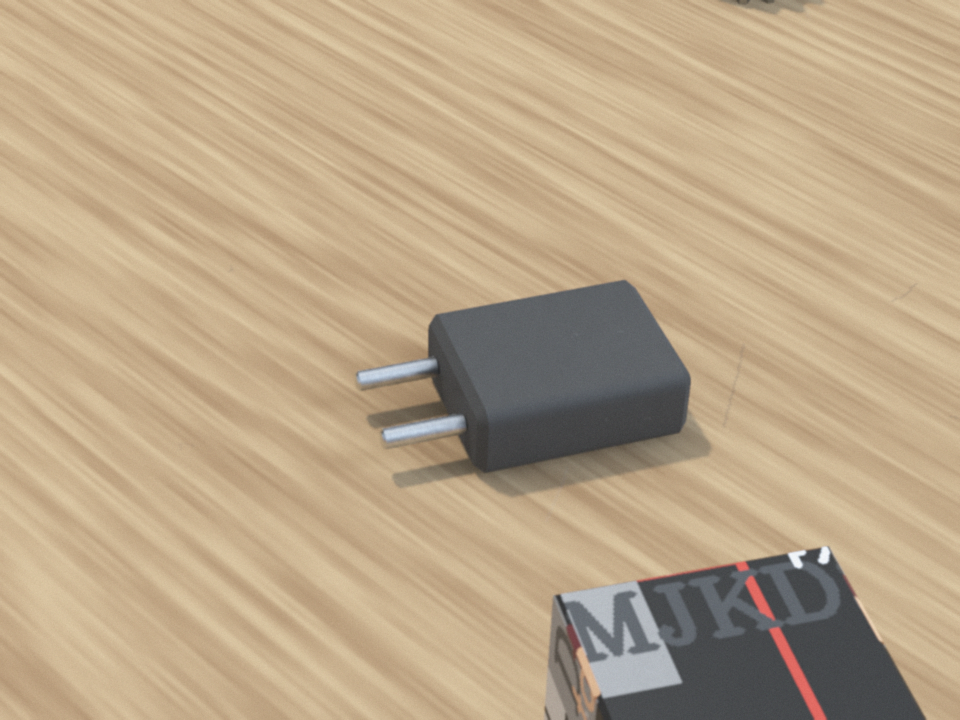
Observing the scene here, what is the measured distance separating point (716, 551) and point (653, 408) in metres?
0.034

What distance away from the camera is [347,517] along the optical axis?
40.4cm

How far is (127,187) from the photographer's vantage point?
0.490m

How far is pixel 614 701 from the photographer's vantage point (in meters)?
0.257

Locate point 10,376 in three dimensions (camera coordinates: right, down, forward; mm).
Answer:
(-101, 4, 434)

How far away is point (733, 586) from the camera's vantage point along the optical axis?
27.3cm

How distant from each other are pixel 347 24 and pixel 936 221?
6.74 inches

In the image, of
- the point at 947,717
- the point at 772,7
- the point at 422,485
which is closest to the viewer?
the point at 947,717

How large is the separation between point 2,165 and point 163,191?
42 mm

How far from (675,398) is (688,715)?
0.165 metres

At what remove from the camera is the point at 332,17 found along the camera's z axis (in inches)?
21.85

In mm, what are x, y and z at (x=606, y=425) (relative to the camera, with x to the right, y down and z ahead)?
(26, 14, 414)

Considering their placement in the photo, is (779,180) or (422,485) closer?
(422,485)

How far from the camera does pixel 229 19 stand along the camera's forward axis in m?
0.553

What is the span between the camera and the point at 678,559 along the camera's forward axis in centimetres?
39.7

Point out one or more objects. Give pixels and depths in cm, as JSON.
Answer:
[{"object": "plug", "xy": [545, 377], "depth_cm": 41.2}]

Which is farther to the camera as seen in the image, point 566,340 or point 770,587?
point 566,340

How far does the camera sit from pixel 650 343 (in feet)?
1.381
